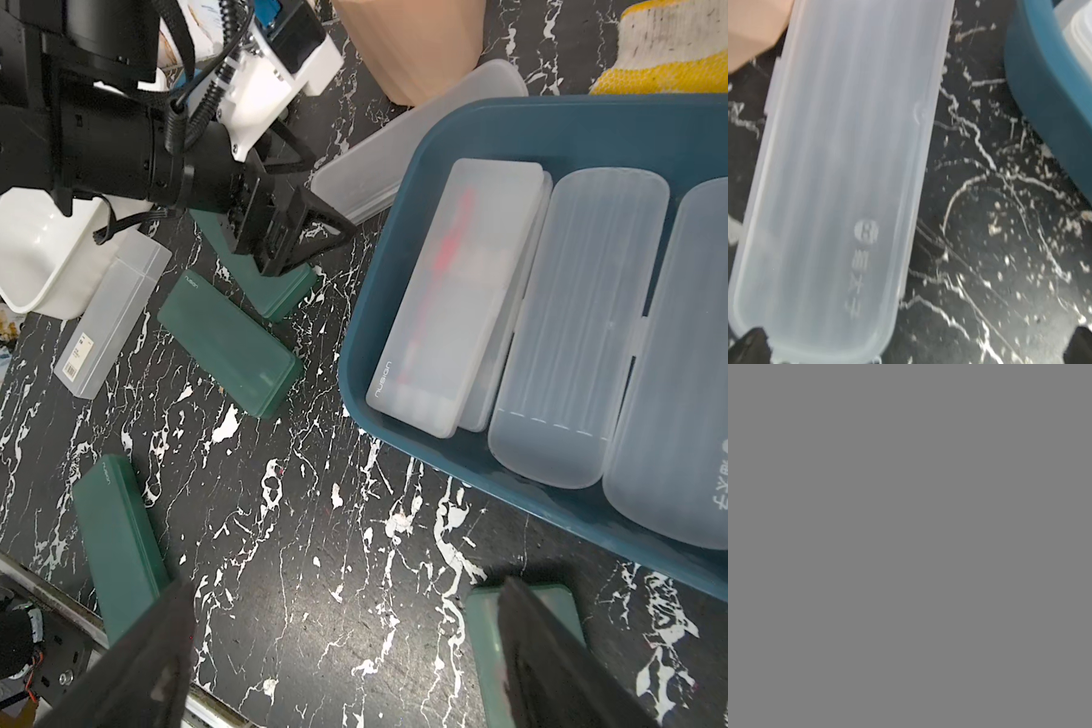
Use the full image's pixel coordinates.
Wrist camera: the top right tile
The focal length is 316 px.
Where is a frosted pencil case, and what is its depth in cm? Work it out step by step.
Position in the image: (850, 125)
Edge pixels: (765, 109), (930, 140)
Apparent size = √((930 − 765)² + (140 − 109)²) = 168 px
Real size ≈ 8.4 cm
Distance from the camera = focal length × real size / apparent size = 316 × 8.4 / 168 = 15.8 cm
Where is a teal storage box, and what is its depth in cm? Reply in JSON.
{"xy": [1056, 86], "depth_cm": 8.9}
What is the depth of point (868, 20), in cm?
16.1
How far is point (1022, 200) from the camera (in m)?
0.15
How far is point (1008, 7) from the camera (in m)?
0.16
